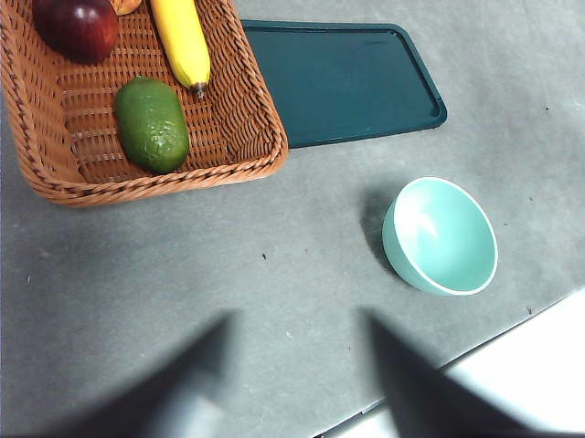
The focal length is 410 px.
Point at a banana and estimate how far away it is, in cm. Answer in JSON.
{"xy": [181, 38], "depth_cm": 37.5}
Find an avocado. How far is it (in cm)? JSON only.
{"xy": [153, 124], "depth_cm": 31.6}
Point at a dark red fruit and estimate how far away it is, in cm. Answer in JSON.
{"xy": [78, 26], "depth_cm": 32.7}
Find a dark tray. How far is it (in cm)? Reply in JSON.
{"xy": [343, 81], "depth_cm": 50.3}
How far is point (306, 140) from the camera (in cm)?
44.4
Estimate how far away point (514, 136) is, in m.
0.60
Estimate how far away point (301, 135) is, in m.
0.45
